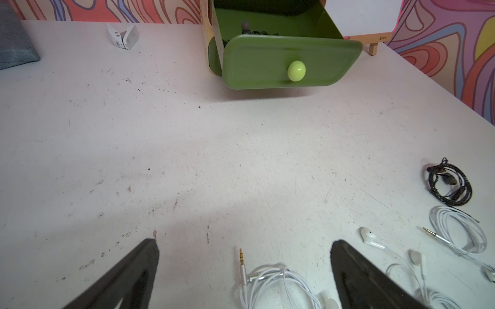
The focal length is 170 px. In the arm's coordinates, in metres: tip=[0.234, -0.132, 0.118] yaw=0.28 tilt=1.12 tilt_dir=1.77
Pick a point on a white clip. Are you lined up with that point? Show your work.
White clip: pixel (124, 40)
Where the gripper would land if lowered vertically: (231, 268)
Error right in the image ≈ -0.231 m
Error up in the image ≈ 0.346 m
Image right, in the arm's axes = (cos(yaw), sin(yaw)) = (cos(0.28), sin(0.28)) = (0.961, 0.276)
Image up, in the arm's axes = (-sin(yaw), cos(yaw)) = (-0.276, 0.961)
Move = error right · image right + error up · image up = -0.231 · (0.961, 0.276) + 0.346 · (-0.276, 0.961) = (-0.317, 0.269) m
New position = tip + move = (0.234, -0.132) + (-0.317, 0.269) = (-0.083, 0.137) m
Length of the move = √((-0.317)² + 0.269²) = 0.416 m
Lined up (within 0.02 m)? 0.416 ≥ 0.02, so no
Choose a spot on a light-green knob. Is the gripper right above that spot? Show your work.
Light-green knob: pixel (296, 71)
Where the gripper would land if lowered vertically: (231, 268)
Error right in the image ≈ 0.064 m
Error up in the image ≈ 0.199 m
Image right, in the arm's axes = (cos(yaw), sin(yaw)) = (cos(0.28), sin(0.28)) = (0.961, 0.276)
Image up, in the arm's axes = (-sin(yaw), cos(yaw)) = (-0.276, 0.961)
Move = error right · image right + error up · image up = 0.064 · (0.961, 0.276) + 0.199 · (-0.276, 0.961) = (0.007, 0.209) m
New position = tip + move = (0.234, -0.132) + (0.007, 0.209) = (0.241, 0.077) m
Length of the move = √(0.007² + 0.209²) = 0.209 m
Lined up (within 0.02 m)? 0.209 ≥ 0.02, so no
